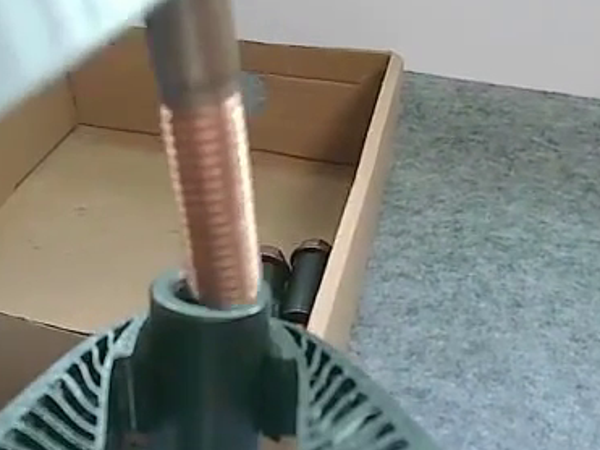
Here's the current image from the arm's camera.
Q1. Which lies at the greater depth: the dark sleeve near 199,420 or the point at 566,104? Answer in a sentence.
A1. The point at 566,104 is deeper.

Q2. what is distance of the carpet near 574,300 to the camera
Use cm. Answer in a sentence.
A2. I'd estimate 30.8cm.

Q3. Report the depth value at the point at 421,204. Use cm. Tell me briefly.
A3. Looks like 35.6cm.

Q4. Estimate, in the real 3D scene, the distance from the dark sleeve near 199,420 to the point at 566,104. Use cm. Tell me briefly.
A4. Roughly 36.9cm.

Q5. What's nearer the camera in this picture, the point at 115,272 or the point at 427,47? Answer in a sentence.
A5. The point at 115,272 is closer.

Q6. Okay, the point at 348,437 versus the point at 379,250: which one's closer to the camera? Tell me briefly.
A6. The point at 348,437, it seems.

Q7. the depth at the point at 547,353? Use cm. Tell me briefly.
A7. Roughly 28.8cm from the viewpoint.

